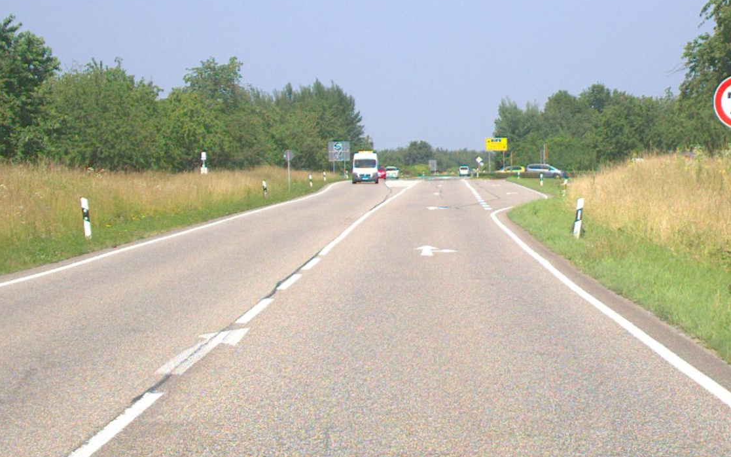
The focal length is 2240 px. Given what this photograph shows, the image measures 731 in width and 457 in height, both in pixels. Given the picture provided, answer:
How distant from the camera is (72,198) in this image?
184 feet

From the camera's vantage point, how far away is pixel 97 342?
67.0 ft

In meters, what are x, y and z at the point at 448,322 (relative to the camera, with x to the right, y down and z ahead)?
(0.86, 0.96, 23.13)

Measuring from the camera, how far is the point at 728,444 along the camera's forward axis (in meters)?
12.6

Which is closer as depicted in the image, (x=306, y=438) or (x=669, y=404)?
(x=306, y=438)

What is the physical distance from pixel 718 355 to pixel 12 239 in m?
25.8

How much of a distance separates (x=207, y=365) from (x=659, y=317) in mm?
7029

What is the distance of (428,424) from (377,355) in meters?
5.23

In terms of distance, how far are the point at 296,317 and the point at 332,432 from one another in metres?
10.2

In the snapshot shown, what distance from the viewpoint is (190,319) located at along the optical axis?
23.6 metres

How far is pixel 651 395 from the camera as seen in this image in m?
15.4

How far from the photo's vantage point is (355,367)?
1796cm

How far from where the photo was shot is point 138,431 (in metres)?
13.6

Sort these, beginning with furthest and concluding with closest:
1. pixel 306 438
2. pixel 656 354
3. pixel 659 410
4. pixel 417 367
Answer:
pixel 656 354 → pixel 417 367 → pixel 659 410 → pixel 306 438

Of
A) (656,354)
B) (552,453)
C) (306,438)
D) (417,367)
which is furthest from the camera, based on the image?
(656,354)

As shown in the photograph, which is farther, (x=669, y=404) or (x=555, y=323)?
(x=555, y=323)

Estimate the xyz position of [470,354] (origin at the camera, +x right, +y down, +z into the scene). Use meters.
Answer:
(0.88, 1.05, 18.88)

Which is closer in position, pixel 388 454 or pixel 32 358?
pixel 388 454

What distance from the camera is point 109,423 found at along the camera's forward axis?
13975 millimetres

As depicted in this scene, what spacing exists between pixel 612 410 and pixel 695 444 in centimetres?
191

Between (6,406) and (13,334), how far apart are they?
6497mm

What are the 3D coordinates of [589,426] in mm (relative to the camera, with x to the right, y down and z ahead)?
(1354, 1189, 13533)

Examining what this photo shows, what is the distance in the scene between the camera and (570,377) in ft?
55.5
